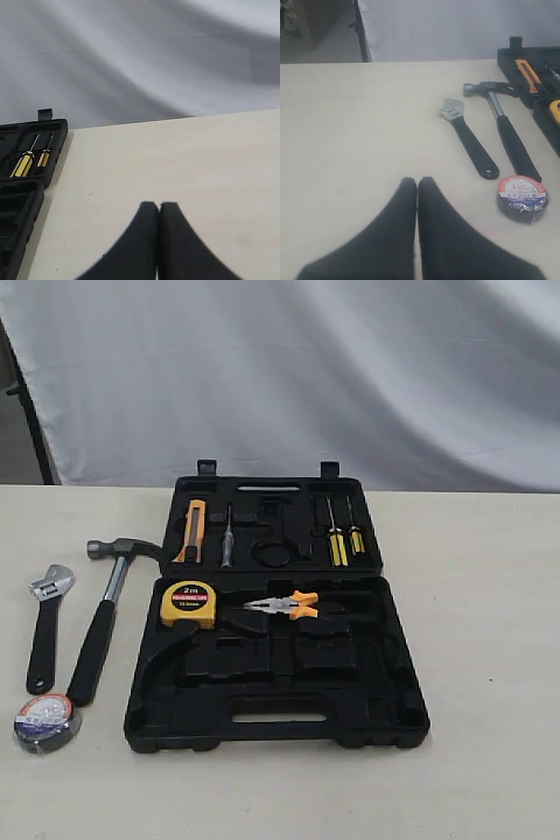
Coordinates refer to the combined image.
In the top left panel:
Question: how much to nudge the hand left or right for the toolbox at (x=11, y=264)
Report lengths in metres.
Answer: Left: 0.141 m.

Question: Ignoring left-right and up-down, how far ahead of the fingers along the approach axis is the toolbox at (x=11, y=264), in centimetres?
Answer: Around 19.1 cm.

